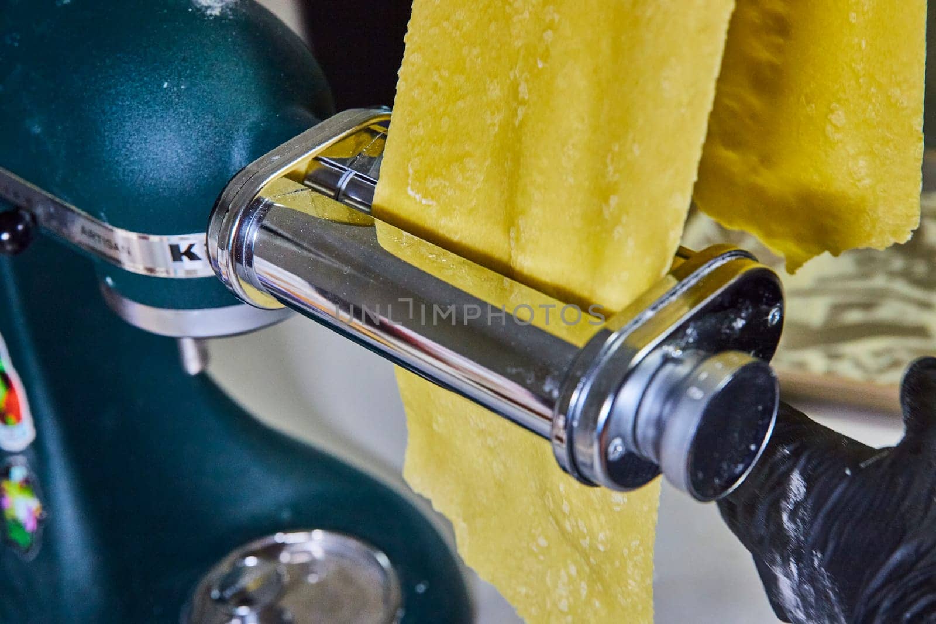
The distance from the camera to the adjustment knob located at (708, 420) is 13.9 inches.
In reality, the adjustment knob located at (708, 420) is 1.6 inches wide.
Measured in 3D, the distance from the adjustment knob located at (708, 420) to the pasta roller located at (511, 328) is 2.5 inches.
